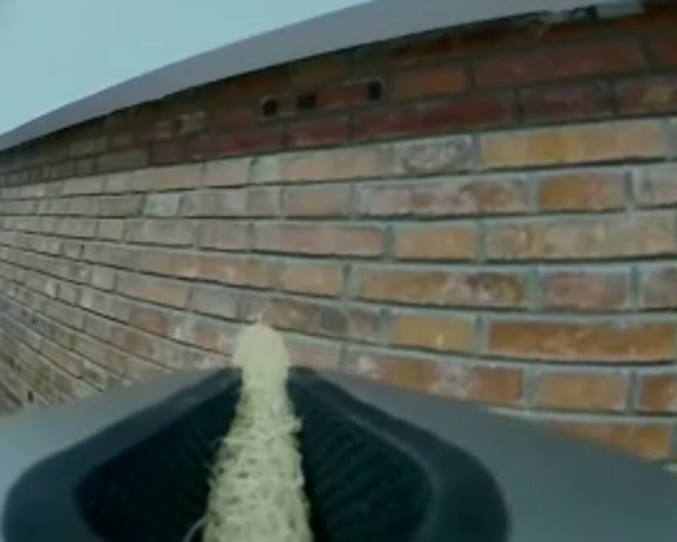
What depth does the camera see the surface at [110, 253] at? Tell me briefly.
Somewhere near 792 millimetres.

Depth reading at the scrubber located at [258, 500]? Tell me briefly.
Maybe 97 millimetres.

What's the z-distance of the surface at [421, 62] from the camera? Answer in a sentence.
I'd say 513 millimetres.

distance from the surface at [146, 212] to the scrubber located at [258, 500]? Answer in a sentence.
The distance is about 773 millimetres.

Camera-to-surface at [13, 24] range? Tell me briefly.
Somewhere near 979 millimetres.

Does the surface at [146, 212] lie farther from the camera than the surface at [248, 227]?
yes

What's the depth of the surface at [263, 405] in this frame? Tell me briefly.
113 millimetres or so.

What's the length of the vector from the surface at [421, 62] to the surface at [13, 24]? Answer in a sentence.
That's roughly 1619 millimetres.

